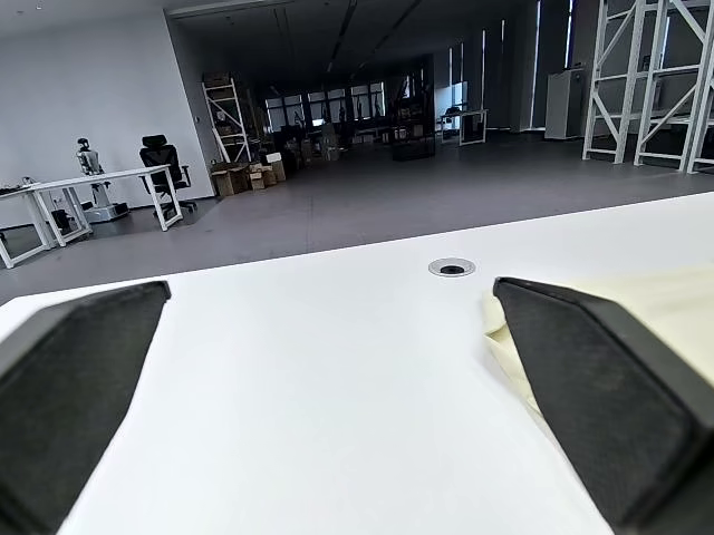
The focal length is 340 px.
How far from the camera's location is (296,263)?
586 mm

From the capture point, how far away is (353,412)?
0.261 meters

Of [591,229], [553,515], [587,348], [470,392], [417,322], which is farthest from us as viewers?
[591,229]

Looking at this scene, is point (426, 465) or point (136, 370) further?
point (426, 465)

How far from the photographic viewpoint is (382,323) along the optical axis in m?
0.378

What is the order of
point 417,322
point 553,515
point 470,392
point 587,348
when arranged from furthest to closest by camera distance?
point 417,322 → point 470,392 → point 553,515 → point 587,348

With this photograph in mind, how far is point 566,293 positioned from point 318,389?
0.811 ft

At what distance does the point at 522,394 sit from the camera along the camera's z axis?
0.257m

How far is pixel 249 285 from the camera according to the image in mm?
522

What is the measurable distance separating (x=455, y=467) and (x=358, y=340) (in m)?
0.163

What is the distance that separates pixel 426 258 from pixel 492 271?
0.106 metres

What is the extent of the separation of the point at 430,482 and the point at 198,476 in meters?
0.152

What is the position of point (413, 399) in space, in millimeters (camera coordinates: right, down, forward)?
(46, 93, 266)

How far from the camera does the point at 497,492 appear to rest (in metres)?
0.193

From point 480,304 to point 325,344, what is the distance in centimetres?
18.4

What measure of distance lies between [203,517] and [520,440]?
202 millimetres

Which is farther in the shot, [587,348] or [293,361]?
[293,361]

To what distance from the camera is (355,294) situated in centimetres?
45.0

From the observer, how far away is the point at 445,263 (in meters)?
0.510

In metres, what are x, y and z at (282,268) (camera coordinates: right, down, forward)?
(-0.123, -0.024, 0.572)

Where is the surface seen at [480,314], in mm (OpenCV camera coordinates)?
(138, 36, 370)

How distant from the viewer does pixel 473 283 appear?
0.439m

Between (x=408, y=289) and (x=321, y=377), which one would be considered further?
(x=408, y=289)
